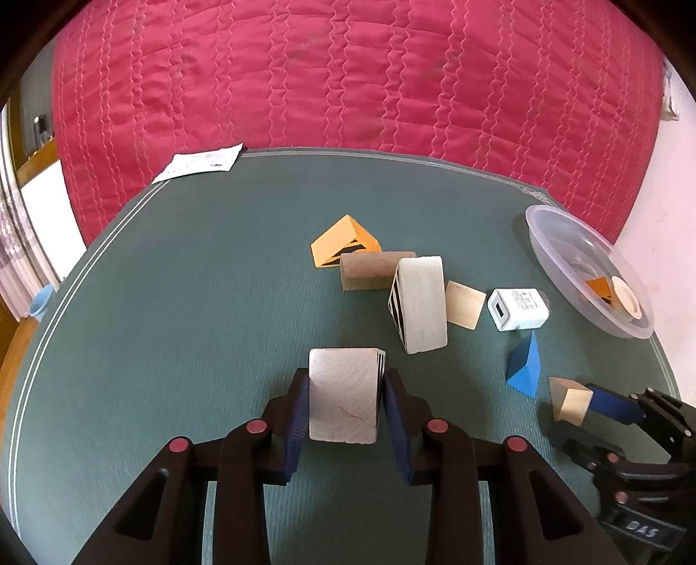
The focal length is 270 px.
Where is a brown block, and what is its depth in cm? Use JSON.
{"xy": [374, 270], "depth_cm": 18.6}
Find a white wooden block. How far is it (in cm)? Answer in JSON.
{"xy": [344, 396], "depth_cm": 10.6}
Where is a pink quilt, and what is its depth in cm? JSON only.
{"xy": [348, 74], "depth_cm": 32.5}
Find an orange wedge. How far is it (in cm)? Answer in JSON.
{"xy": [344, 239], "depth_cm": 19.3}
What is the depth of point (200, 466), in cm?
6.2
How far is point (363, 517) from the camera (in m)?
0.10
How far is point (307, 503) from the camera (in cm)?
9.9
